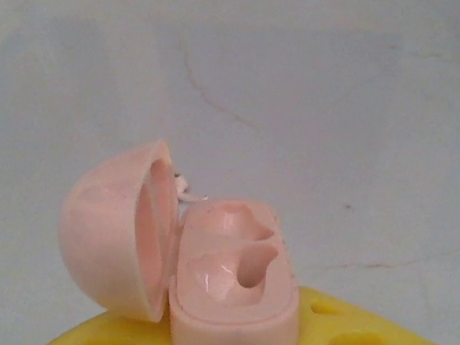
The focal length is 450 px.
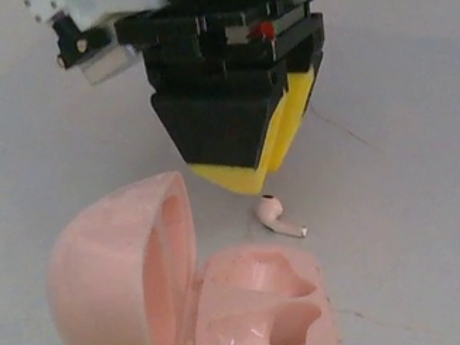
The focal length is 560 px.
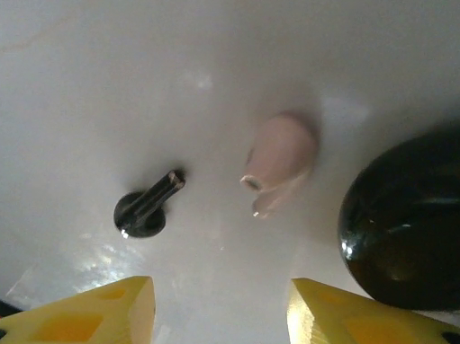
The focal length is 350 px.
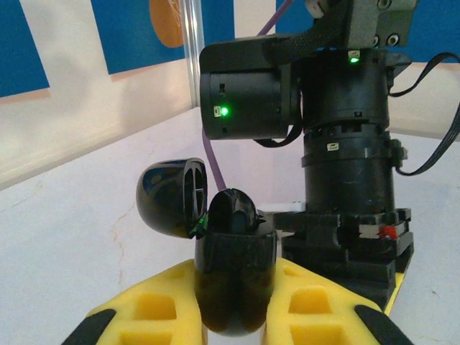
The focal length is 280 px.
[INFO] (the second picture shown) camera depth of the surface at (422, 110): 37.0 cm
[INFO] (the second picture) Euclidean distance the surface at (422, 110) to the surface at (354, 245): 13.0 cm
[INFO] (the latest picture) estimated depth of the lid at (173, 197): 6.5 cm
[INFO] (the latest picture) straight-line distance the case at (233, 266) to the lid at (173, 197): 2.1 cm
